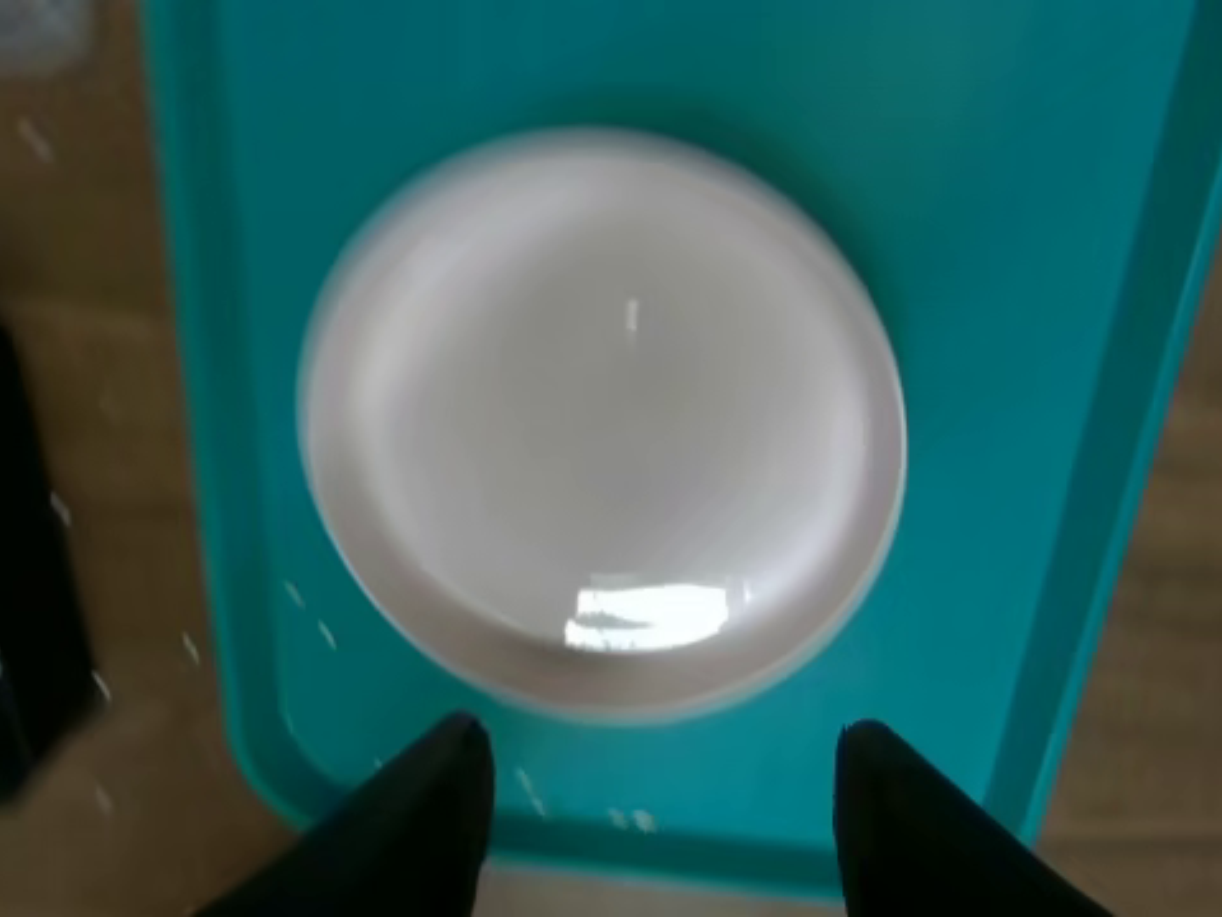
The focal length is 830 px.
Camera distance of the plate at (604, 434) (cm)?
About 26.3 cm from the camera.
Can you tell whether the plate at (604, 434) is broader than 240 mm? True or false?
false
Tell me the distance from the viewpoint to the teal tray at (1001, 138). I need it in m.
The teal tray at (1001, 138) sits about 0.232 m away.
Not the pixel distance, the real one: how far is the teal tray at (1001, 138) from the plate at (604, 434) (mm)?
Roughly 144 mm in a straight line.
